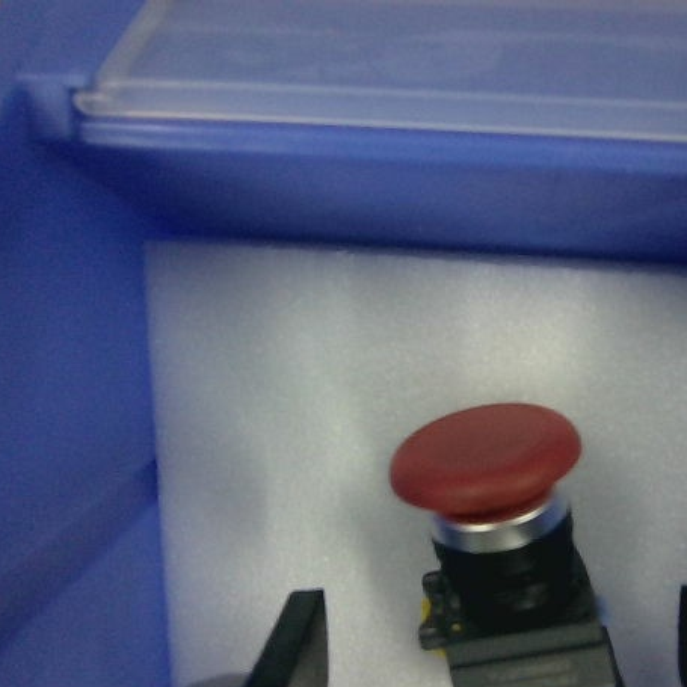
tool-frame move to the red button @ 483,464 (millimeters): left 4, up 38, back 10
